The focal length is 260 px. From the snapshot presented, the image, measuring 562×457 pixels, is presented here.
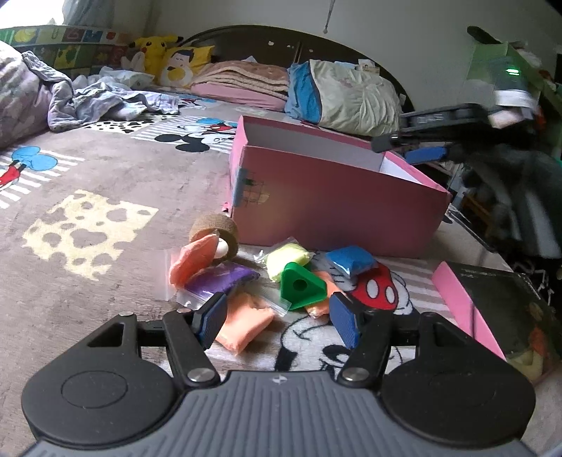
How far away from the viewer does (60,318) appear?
0.144 m

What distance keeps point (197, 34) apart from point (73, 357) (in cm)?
210.5

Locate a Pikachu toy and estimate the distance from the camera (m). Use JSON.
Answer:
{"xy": [154, 52], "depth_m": 1.335}

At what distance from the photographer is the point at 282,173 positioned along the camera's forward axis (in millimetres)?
246

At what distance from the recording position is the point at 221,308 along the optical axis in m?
0.119

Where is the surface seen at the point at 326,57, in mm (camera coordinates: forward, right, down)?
(1460, 323, -1191)

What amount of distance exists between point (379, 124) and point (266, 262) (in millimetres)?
1228

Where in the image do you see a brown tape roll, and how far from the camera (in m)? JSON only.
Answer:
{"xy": [223, 234], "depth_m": 0.231}

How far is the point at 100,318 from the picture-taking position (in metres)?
0.159

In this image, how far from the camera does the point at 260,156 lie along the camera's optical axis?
0.235 m

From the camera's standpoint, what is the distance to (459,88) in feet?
4.844

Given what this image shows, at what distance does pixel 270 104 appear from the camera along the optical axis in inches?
48.01

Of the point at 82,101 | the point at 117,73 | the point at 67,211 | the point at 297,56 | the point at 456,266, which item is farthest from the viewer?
the point at 297,56

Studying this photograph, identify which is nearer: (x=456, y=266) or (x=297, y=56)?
(x=456, y=266)

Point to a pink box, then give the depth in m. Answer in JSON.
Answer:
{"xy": [334, 196], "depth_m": 0.266}

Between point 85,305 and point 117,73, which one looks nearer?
point 85,305

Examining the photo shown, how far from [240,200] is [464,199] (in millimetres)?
1772

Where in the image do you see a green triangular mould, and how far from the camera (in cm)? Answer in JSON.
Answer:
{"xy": [301, 287], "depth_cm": 21.3}

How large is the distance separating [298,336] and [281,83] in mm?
1378

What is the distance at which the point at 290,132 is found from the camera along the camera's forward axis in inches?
16.33

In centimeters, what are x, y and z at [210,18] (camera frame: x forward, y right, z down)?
(139.4, -49.4, -157.3)
